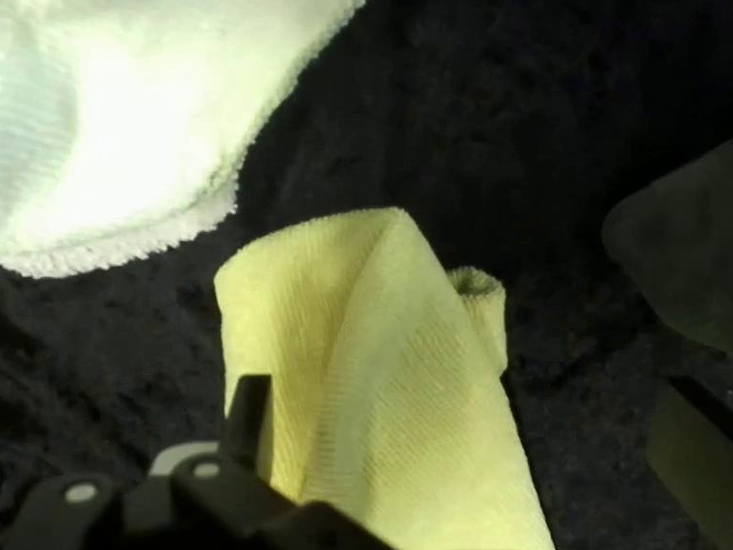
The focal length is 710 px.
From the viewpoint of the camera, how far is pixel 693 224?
0.676ft

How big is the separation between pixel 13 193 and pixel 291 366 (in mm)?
86

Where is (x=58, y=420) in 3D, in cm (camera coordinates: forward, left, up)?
(24.5, 11.0, -5.2)

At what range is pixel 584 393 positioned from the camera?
24.8cm

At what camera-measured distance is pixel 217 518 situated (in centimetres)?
10.0

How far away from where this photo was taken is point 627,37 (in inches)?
8.28

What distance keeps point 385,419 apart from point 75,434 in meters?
0.124

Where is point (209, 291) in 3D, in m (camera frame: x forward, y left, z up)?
(0.232, 0.052, -0.006)

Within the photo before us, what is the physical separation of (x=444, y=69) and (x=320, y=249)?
0.218 ft

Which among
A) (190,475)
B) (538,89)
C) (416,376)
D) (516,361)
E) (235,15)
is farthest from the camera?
(516,361)

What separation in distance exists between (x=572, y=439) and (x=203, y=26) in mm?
187

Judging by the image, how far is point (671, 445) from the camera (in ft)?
0.502

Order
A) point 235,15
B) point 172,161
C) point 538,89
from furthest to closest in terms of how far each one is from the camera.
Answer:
point 538,89
point 172,161
point 235,15

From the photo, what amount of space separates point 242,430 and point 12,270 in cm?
14.0

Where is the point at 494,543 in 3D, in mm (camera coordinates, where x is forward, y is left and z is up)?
(227, -41, -87)

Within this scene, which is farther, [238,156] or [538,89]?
[538,89]

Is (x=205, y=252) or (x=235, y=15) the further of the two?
(x=205, y=252)

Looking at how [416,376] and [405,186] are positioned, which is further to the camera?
[405,186]

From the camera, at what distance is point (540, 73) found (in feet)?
0.699

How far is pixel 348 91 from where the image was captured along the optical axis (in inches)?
8.36

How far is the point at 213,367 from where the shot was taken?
241mm

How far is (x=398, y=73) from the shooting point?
0.693 feet

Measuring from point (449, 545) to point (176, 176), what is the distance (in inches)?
5.39
